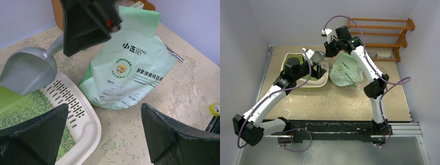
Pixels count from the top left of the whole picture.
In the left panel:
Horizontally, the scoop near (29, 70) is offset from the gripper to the left.
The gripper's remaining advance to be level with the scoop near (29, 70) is 11.4 centimetres.
